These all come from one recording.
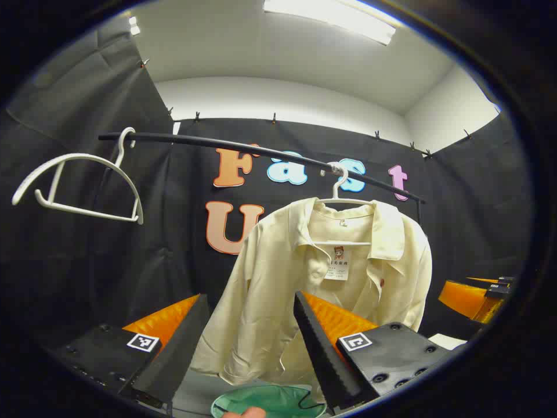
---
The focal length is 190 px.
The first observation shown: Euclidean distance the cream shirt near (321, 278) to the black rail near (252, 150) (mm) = 286
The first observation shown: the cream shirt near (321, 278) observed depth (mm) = 282
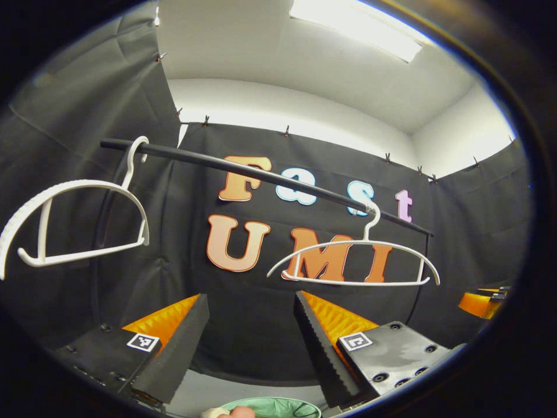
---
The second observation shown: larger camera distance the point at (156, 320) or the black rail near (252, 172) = black rail near (252, 172)
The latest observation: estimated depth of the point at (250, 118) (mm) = 1466
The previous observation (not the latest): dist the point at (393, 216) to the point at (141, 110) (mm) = 1055
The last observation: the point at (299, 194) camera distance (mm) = 960
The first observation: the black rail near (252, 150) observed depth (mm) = 328
